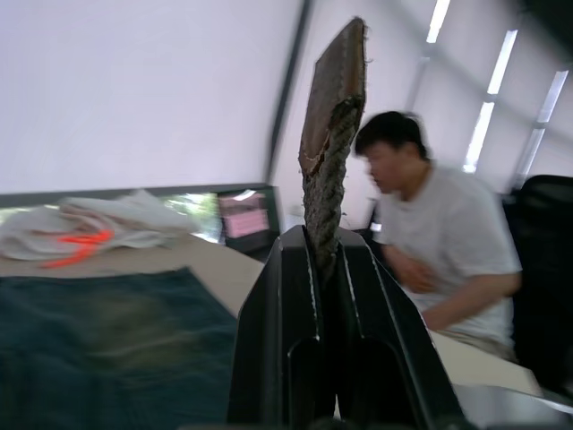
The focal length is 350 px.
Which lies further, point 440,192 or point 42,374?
point 440,192

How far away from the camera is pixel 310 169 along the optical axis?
8.2 cm

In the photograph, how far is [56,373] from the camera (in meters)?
0.312

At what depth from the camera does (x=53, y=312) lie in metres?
0.396

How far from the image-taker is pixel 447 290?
0.923 m

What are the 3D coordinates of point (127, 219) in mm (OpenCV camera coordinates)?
(-288, 1, 646)

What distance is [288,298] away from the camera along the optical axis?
64mm

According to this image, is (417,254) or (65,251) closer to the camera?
(65,251)

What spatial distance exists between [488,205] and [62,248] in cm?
91.9

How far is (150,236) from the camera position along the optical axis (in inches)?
26.42

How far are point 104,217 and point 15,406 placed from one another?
0.401 meters

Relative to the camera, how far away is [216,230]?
3.394ft

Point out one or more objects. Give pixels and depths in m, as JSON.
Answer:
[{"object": "person", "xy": [430, 252], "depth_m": 0.930}]

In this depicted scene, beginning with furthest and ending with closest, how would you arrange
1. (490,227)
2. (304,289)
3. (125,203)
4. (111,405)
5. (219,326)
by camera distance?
1. (490,227)
2. (125,203)
3. (219,326)
4. (111,405)
5. (304,289)

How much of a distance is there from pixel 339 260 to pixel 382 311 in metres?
0.014

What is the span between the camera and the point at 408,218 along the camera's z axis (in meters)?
0.970

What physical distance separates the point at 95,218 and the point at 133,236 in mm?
71

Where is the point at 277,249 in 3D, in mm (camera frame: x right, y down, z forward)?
(-2, 7, 76)
